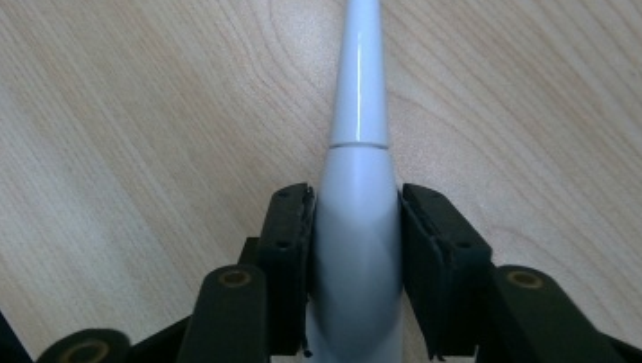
d(the white toothbrush located at (x=358, y=90), the spot at pixel (x=151, y=99))	0.07 m
depth at the white toothbrush located at (x=358, y=90)	0.09 m
range the spot at pixel (x=628, y=49) to the spot at pixel (x=80, y=117)	0.16 m
the spot at pixel (x=628, y=49) camera distance	0.11 m
the spot at pixel (x=151, y=99) z-depth	0.12 m
the spot at pixel (x=452, y=44) to the spot at pixel (x=382, y=214) straight line	0.06 m
direct distance the spot at pixel (x=621, y=38)–the spot at pixel (x=542, y=216)	0.06 m
